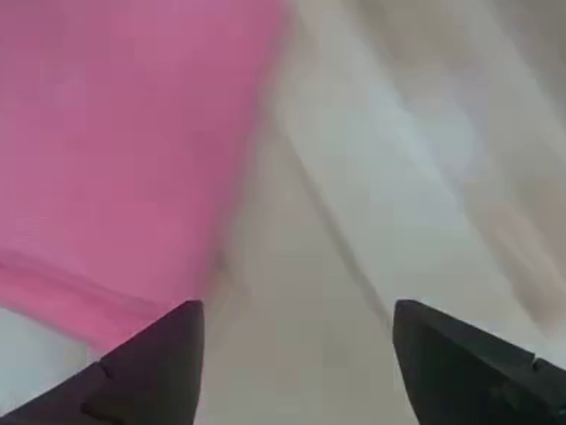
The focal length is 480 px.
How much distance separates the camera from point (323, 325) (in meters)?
0.183

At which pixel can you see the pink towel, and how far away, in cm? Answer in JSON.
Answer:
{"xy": [61, 142], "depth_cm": 19.9}

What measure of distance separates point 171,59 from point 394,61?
8.9 centimetres

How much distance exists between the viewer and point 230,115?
0.193m

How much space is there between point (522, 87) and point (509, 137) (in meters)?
0.019

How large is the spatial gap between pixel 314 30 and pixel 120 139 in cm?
9.0

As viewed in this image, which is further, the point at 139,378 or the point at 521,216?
the point at 521,216

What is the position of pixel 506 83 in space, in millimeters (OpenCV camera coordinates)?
(81, -47, 182)

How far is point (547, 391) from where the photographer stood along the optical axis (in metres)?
0.066

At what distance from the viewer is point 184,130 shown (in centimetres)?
19.4

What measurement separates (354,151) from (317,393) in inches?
3.70

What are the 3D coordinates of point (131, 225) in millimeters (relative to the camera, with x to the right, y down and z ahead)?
(-62, 5, 192)

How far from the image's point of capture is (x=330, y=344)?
7.19 inches

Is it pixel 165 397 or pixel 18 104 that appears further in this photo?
pixel 18 104

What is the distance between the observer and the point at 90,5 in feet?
0.662

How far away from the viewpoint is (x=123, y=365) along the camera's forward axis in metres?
0.069

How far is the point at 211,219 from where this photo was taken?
191 mm
